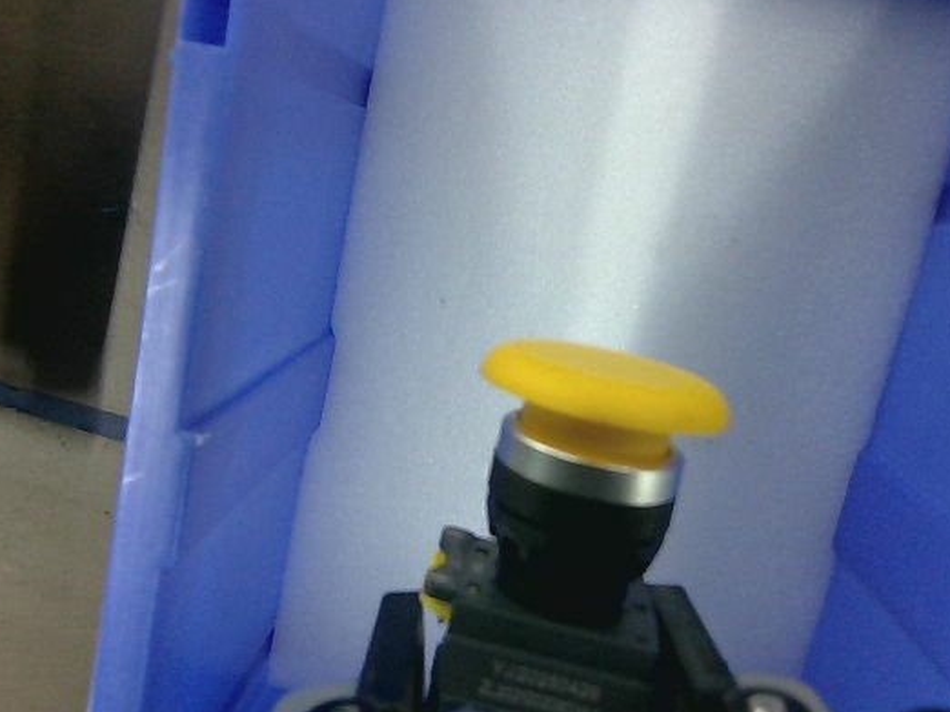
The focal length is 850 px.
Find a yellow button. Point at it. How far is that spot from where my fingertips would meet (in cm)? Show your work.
Where the fingertips would meet: at (531, 640), depth ≈ 16.0 cm
Yellow button: at (601, 406), depth ≈ 12.5 cm
Forward = object depth − fingertip depth = 12.5 − 16.0 = -3.5 cm
Right of the fingertips ≈ 0.8 cm
Down from the fingertips ≈ -4.7 cm
Total distance = √(forward² + right² + down²) = √((-3.5)² + 0.8² + (-4.7)²) = 5.9 cm
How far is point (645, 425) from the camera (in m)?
0.12
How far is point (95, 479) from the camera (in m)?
0.30
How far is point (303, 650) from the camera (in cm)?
28.8
